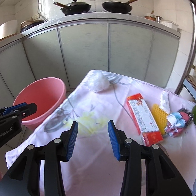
Measured point to point, the pale pink cloth at pixel (x=92, y=165) and the white plastic wad at pixel (x=98, y=83) are 20 cm apart.
Measured point to point, the spot at pixel (x=134, y=82) and the spot at pixel (x=99, y=102) are 14 cm apart.
Measured point to point, the spot at pixel (x=128, y=133) and the spot at pixel (x=35, y=76) are 100 cm apart.
Measured point to point, the spot at pixel (x=53, y=82) and the spot at pixel (x=67, y=84) are 58 cm apart.
The camera sees the spot at pixel (x=159, y=47) at a depth of 63 cm.
From the viewpoint of this photo, the pale pink cloth at pixel (x=92, y=165) is 14 cm away.
